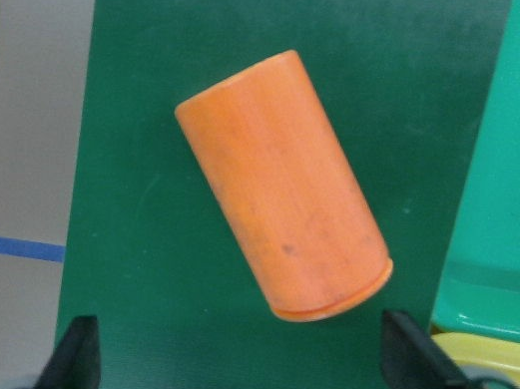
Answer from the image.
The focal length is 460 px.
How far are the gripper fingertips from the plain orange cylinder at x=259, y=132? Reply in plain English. Straight-line range from the fingertips to the plain orange cylinder at x=259, y=132: 6.7 cm.
